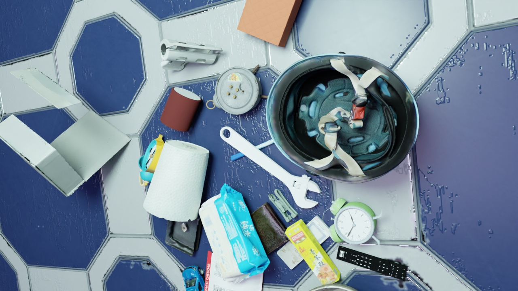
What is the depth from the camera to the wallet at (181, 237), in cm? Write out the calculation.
Opposite edges: (191, 220), (191, 256)
True size across the view ≈ 8.9 cm
Apparent size = 256 - 220 = 36 px
Focal length ≈ 370 px
Depth = focal length * true size / apparent size = 370 * 8.9 / 36 = 91.5 cm
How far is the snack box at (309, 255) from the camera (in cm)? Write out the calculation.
Opposite edges: (292, 224), (335, 282)
True size across the view ≈ 15.6 cm
Apparent size = sqrt((335 - 292)^2 + (282 - 224)^2) = 72 px
Depth = focal length * true size / apparent size = 370 * 15.6 / 72 = 80.2 cm
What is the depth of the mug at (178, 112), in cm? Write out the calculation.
Opposite edges: (188, 90), (171, 128)
True size across the view ≈ 10.1 cm
Apparent size = sqrt((188 - 171)^2 + (128 - 90)^2) = 42 px
Depth = focal length * true size / apparent size = 370 * 10.1 / 42 = 89.0 cm
